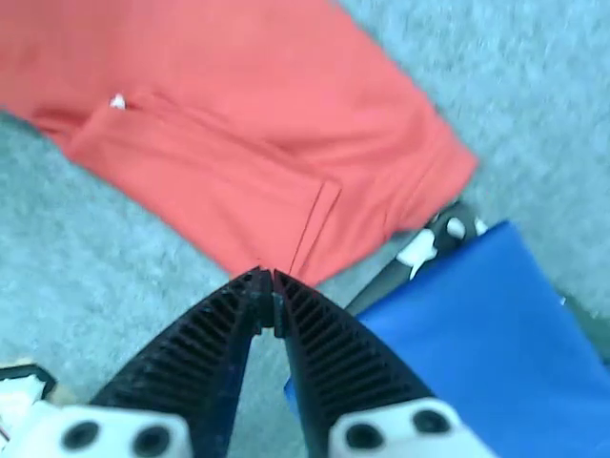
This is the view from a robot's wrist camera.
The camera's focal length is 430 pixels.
Input: How far is the spot at [111, 101] from me, looking through this camera?
A: 31 cm
B: 21 cm
Output: B
Input: Tell me the distance from the camera to the spot at [250, 18].
A: 39 cm
B: 20 cm
Output: B
Input: How far back from the lens is the spot at [416, 25]?
A: 21 cm
B: 33 cm
Output: A
Input: How far is the spot at [65, 387] beyond the spot at [251, 102] as seen from the camera?
A: 5 cm
B: 9 cm
Output: A
Input: Need depth of the spot at [328, 195] from the camera.
A: 4 cm
B: 23 cm
C: 13 cm
D: 7 cm
Output: B
Input: camera to the spot at [355, 211] distance pls
A: 23 cm
B: 12 cm
Output: A
Input: Any idea how far the spot at [328, 195] is from the spot at [111, 101]?
A: 4 cm
B: 7 cm
C: 12 cm
Output: C
